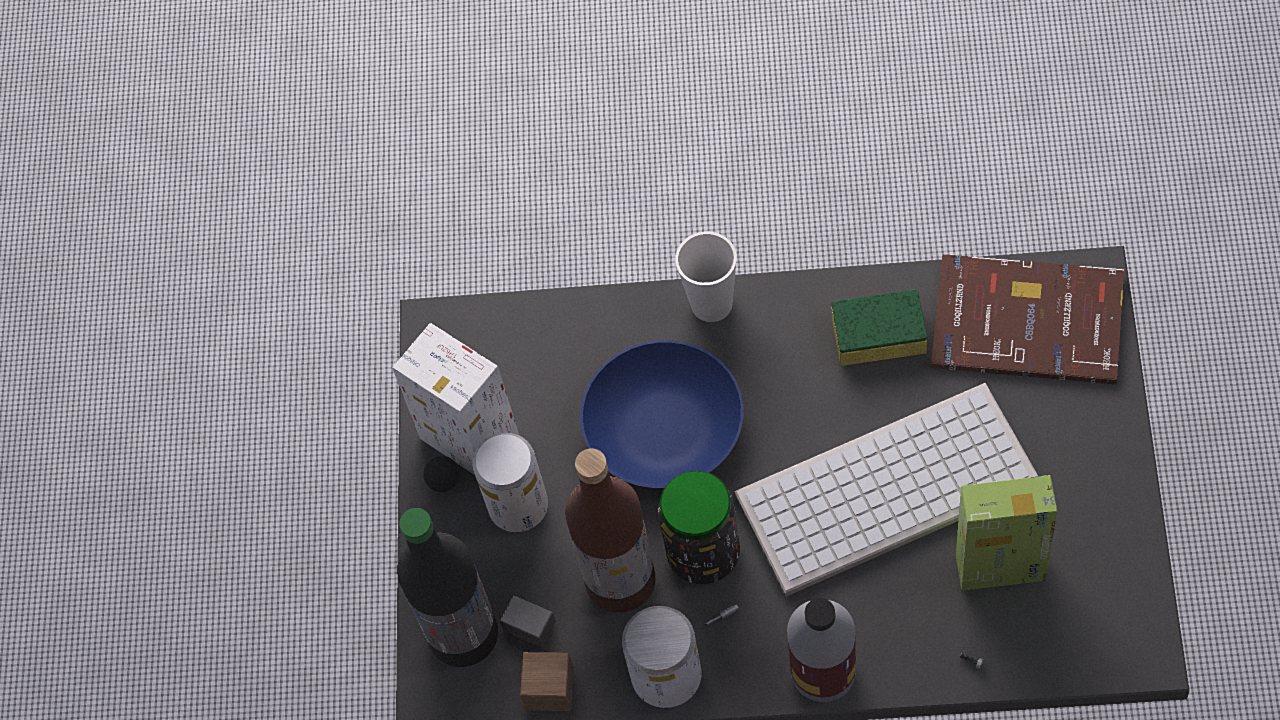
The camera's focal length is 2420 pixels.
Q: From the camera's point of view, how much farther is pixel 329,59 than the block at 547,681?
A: about 1.25 meters
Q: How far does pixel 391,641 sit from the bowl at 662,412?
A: about 0.80 meters
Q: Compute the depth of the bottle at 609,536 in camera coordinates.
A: about 2.41 meters
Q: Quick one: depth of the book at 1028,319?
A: about 2.68 meters
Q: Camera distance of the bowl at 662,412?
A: about 2.68 meters
